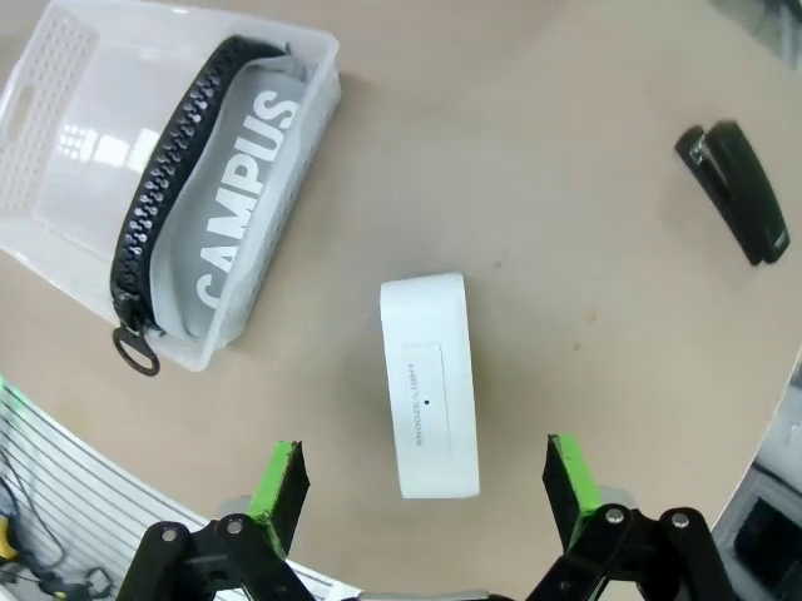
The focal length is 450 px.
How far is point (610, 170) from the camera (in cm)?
29.4
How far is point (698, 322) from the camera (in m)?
0.300
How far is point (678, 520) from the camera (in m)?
0.083
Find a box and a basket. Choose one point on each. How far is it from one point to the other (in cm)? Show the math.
Box: pixel (430, 382), depth ≈ 24.6 cm
Basket: pixel (70, 89), depth ≈ 30.8 cm
Offset in the image plane ≈ 40.9 cm
Depth offset = 30.8 - 24.6 = 6.2 cm
Distance = √(offset in the image plane² + depth offset²) = √(40.9² + 6.2²) = 41.4 cm
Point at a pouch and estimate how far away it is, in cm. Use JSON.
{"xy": [232, 200], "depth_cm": 27.1}
